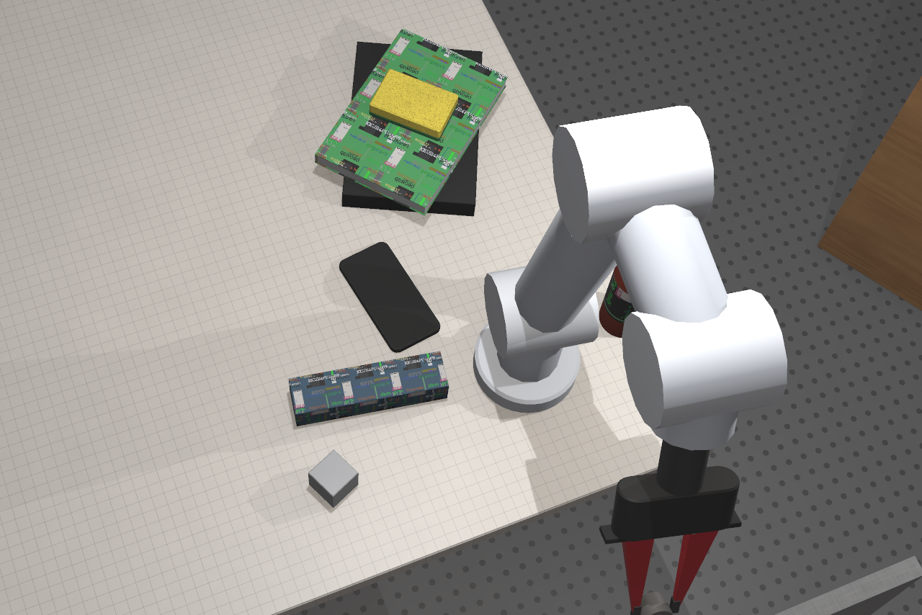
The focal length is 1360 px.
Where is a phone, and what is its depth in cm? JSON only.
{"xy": [389, 297], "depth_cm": 174.7}
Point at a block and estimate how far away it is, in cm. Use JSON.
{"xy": [333, 478], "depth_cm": 159.5}
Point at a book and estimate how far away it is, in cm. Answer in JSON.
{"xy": [403, 150], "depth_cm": 179.7}
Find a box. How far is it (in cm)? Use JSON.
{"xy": [368, 388], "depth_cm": 165.4}
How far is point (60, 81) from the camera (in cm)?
187.2
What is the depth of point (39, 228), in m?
1.766
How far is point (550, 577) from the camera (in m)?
2.331
